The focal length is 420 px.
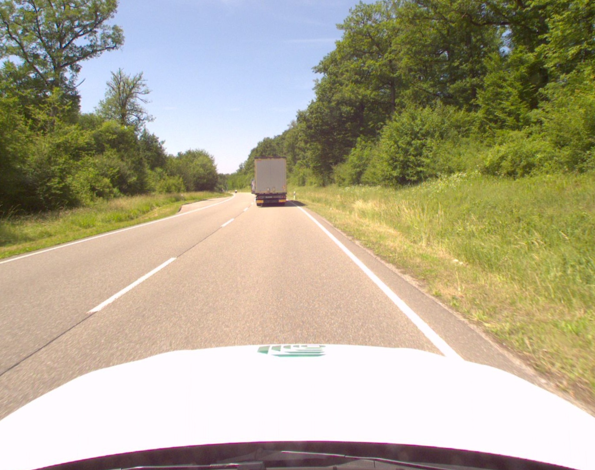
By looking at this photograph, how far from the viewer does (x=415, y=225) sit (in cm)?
1352

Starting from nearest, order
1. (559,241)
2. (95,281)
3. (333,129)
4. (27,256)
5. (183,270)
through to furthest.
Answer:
(95,281) < (183,270) < (559,241) < (27,256) < (333,129)

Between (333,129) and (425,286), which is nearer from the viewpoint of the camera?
(425,286)

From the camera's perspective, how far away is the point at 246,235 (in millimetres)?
13456

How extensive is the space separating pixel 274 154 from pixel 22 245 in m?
20.9

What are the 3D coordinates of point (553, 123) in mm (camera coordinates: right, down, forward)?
(9525, -4151, 15613)

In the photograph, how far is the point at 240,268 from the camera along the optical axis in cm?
822

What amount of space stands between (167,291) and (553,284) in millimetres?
5601

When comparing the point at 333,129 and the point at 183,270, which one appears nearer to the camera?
the point at 183,270

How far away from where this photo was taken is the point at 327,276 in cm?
720

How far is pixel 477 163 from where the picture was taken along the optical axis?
19.7 metres

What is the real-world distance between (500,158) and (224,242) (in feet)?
41.6

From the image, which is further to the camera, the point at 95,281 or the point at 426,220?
the point at 426,220

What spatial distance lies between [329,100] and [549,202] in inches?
2355

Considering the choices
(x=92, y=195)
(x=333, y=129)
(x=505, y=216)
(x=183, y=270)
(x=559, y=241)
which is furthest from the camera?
(x=333, y=129)

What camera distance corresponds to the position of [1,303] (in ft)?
19.1

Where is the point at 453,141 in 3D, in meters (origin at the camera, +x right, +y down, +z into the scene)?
(9.15, -5.48, 24.59)

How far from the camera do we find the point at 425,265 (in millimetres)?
8057

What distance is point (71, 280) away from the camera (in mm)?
7298

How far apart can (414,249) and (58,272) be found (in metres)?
7.62

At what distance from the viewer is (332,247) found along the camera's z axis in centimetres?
1056

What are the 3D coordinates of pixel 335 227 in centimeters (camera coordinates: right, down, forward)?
(139, -31, 1577)

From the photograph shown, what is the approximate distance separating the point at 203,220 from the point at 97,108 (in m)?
67.0
